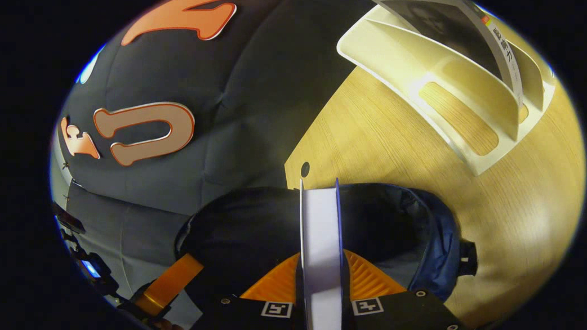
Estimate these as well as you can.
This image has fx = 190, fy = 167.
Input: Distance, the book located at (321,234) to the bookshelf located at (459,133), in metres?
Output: about 0.256 metres
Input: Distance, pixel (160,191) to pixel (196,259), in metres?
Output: about 0.588 metres
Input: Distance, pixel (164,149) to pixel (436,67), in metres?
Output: about 0.751 metres
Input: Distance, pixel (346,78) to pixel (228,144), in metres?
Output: about 0.432 metres
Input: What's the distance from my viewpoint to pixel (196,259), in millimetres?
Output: about 159 millimetres
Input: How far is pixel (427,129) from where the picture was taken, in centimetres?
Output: about 23.9 centimetres
